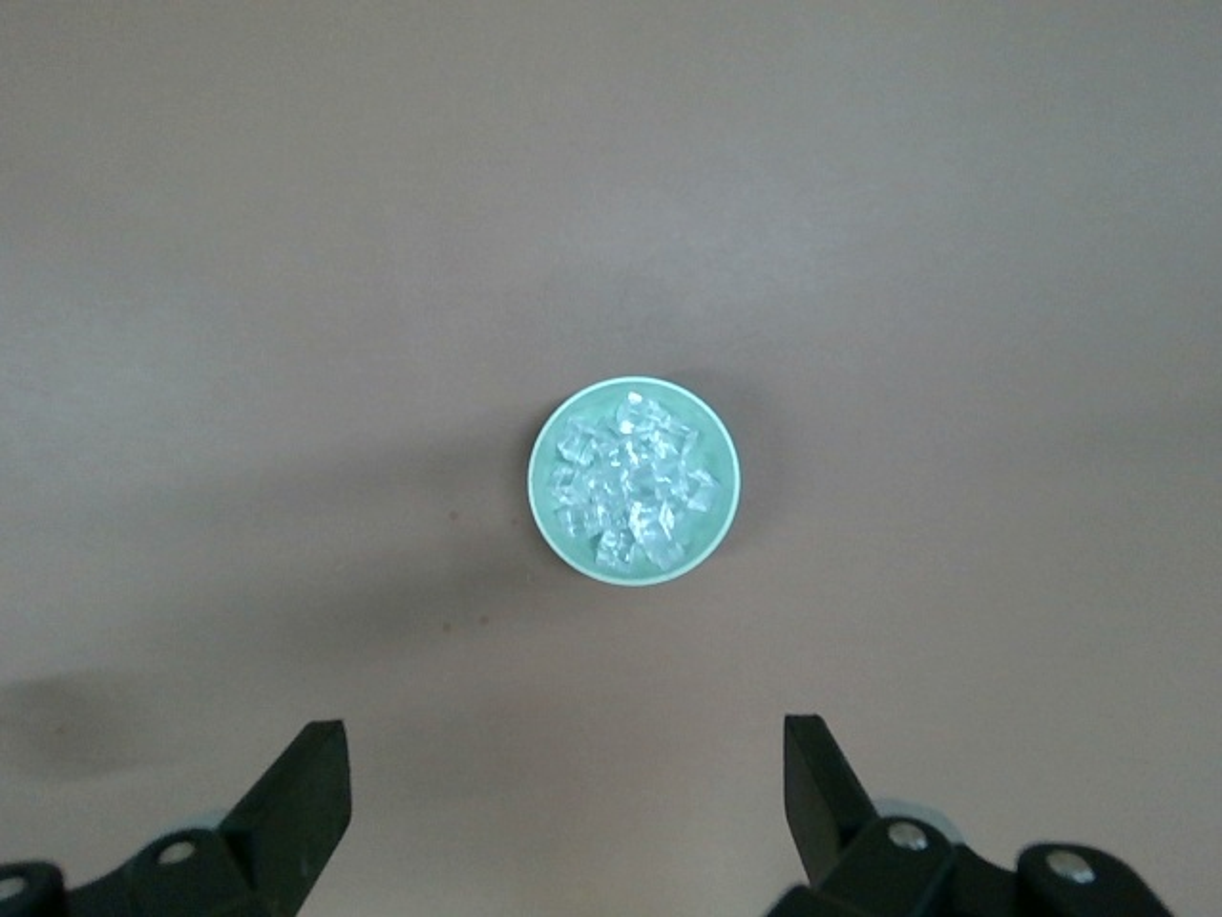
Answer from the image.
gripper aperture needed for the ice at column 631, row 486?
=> About 10 cm.
